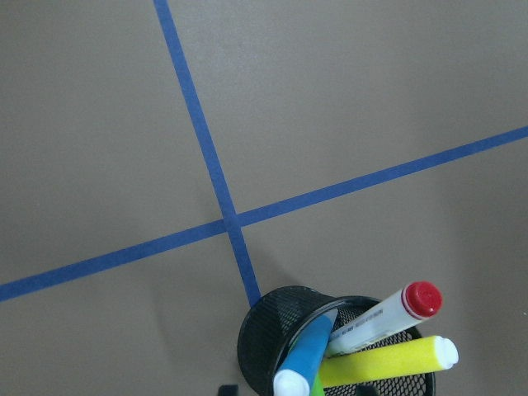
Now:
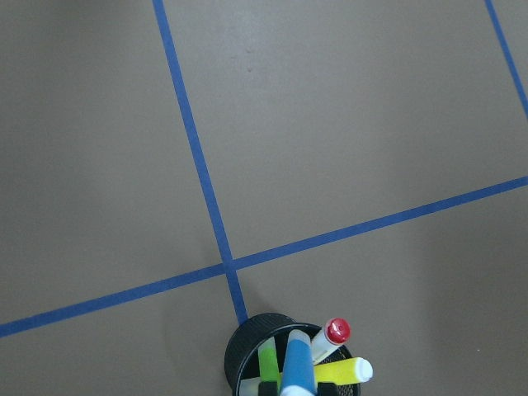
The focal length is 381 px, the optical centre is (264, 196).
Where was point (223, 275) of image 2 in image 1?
[225, 234]
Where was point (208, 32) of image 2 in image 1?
out of view
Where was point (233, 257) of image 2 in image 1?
[237, 212]
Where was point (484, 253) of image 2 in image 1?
[524, 202]
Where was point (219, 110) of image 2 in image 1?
[212, 25]
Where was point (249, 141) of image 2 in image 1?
[251, 65]
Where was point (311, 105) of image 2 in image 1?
[325, 22]
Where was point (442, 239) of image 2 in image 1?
[479, 187]
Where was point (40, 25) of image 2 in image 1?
out of view
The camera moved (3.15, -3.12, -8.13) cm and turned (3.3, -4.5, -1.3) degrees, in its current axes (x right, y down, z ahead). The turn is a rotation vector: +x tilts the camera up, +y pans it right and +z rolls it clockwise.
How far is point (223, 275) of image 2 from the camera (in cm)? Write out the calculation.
Match in image 1: (225, 234)
Lens distortion: small
Without the rotation = (225, 234) rotated by (-3.3, 4.5, 1.3) degrees = (254, 256)
Disparity in x = 254 − 223 = 31 px
Pixels from centre = 254 − 264 = -10 px
Depth = (focal length × move right − pixels from centre × move ahead) ÷ disparity = (381 × 3.15 − (-10) × (-8.13)) ÷ 31 = (1200.15 − 81.3) ÷ 31 = 1118.85 ÷ 31 = 36.1 cm
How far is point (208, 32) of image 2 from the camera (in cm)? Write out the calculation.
Match in image 1: out of view, so can't triangulate
Estimated depth ≈ 41.0 cm
